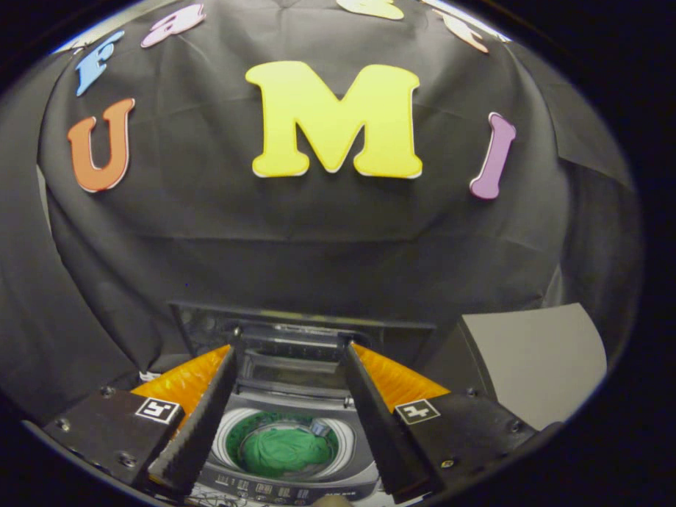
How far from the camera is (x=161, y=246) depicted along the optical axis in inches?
18.84

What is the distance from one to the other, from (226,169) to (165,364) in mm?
1018

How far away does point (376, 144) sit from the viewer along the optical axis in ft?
1.261

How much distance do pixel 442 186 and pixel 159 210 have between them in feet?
2.114

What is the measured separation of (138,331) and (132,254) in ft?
1.514

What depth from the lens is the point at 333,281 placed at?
1.905ft

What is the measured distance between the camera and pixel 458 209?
499 millimetres

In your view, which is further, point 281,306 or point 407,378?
point 281,306

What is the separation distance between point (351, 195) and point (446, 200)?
220 millimetres

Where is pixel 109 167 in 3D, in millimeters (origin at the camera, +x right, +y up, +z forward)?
(-517, 242, 312)

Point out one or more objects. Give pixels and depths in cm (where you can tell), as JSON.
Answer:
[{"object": "black cloth wall", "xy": [289, 239], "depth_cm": 51.0}, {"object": "washing machine", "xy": [282, 460]}]

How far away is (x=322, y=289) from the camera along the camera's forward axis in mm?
592

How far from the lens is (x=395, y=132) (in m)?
0.370

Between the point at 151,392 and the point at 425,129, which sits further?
the point at 425,129

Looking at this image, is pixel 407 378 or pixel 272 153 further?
pixel 272 153

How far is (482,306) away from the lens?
0.677 m

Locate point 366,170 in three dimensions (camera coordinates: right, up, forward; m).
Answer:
(0.058, 0.178, 0.419)

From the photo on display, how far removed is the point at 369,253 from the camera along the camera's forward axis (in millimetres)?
551
